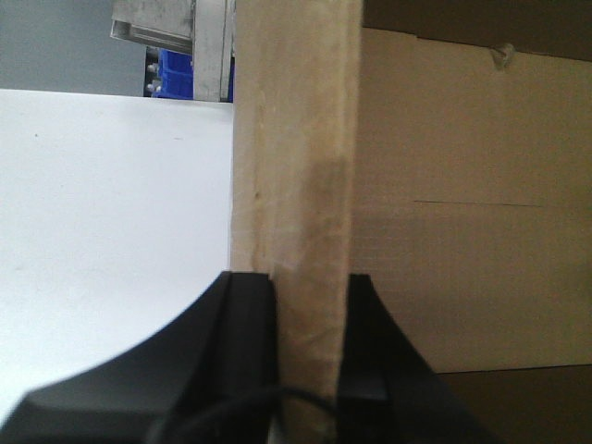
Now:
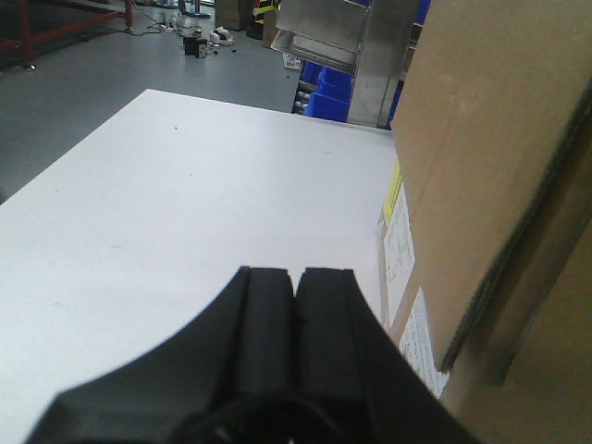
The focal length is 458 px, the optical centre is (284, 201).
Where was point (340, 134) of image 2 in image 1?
[189, 116]
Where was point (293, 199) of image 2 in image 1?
[152, 195]
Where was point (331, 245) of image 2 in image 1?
[185, 233]
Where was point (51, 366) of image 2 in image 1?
out of view
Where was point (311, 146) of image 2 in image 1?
[162, 136]
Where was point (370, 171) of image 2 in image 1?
[212, 155]
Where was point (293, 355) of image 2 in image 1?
on the gripper
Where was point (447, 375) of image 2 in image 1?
hidden
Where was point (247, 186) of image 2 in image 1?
[113, 189]
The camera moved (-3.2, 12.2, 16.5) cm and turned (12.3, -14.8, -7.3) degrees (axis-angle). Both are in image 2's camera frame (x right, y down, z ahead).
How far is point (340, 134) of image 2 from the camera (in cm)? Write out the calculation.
Match in image 1: (189, 116)
Lens distortion: small
Corrected for the turn = (189, 116) rotated by (-12.3, 14.8, 7.3) degrees = (314, 213)
Parallax in y = 213 - 134 = 79 px
Pixels from centre = 213 - 201 = 12 px
Depth = (focal length * move down - pixels from centre * move ahead) / parallax = (458 * 12.2 - 12 * 16.5) / 79 = (5587.6 - 198) / 79 = 5389.6 / 79 = 68.2 cm
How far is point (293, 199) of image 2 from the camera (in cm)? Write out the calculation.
Match in image 1: (152, 195)
Lens distortion: small
Corrected for the turn = (152, 195) rotated by (-12.3, 14.8, 7.3) degrees = (268, 284)
Parallax in y = 284 - 199 = 85 px
Pixels from centre = 284 - 201 = 83 px
Depth = (focal length * move down - pixels from centre * move ahead) / parallax = (458 * 12.2 - 83 * 16.5) / 85 = (5587.6 - 1369.5) / 85 = 4218.1 / 85 = 49.6 cm
